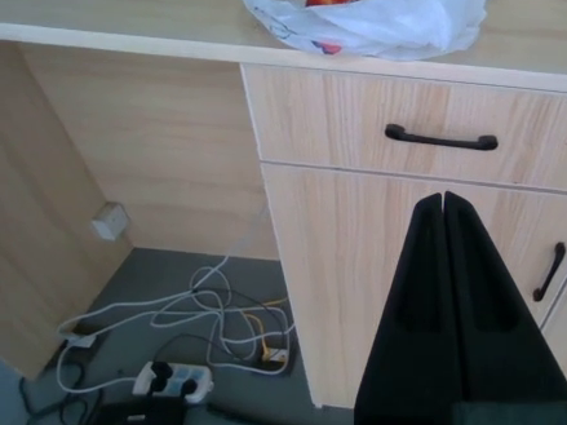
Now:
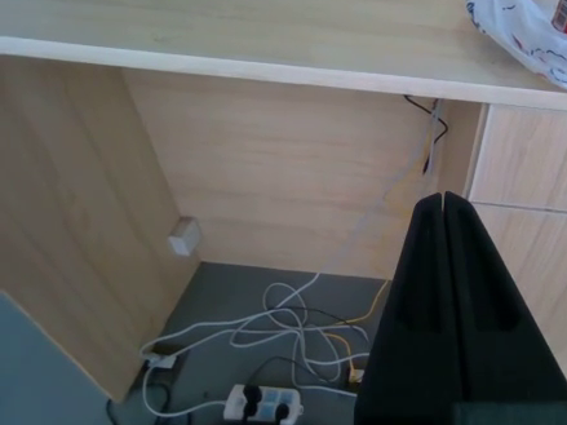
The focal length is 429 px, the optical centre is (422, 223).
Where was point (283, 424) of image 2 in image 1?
[189, 399]
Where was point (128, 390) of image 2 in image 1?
[43, 369]
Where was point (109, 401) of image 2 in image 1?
[22, 379]
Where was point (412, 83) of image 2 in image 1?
[162, 44]
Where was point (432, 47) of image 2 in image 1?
[207, 14]
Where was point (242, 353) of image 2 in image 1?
[161, 333]
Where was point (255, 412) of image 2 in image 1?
[163, 388]
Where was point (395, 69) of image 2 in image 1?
[150, 31]
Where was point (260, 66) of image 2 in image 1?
[18, 27]
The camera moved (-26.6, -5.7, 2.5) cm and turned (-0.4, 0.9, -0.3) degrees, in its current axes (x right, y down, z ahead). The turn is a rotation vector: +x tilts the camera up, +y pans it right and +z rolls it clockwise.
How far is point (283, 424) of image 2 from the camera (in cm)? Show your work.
Match in image 1: (189, 399)
Lens distortion: small
Corrected for the turn = (189, 399) rotated by (0.4, -0.9, 0.3) degrees = (180, 396)
Disparity in x = 180 - 283 = -103 px
Pixels from centre = 180 - 422 = -242 px
Depth = (focal length · move right - pixels from centre · move ahead) / disparity = (429 · (-26.6) - (-242) · 2.5) / (-103) = (-11411.4 - (-605)) / (-103) = -10806.4 / (-103) = 104.9 cm
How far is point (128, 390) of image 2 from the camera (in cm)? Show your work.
Match in image 1: (43, 369)
Lens distortion: small
Corrected for the turn = (43, 369) rotated by (0.4, -0.9, 0.3) degrees = (31, 366)
Disparity in x = 31 - 128 = -97 px
Pixels from centre = 31 - 422 = -391 px
Depth = (focal length · move right - pixels from centre · move ahead) / disparity = (429 · (-26.6) - (-391) · 2.5) / (-97) = (-11411.4 - (-977.5)) / (-97) = -10433.9 / (-97) = 107.6 cm
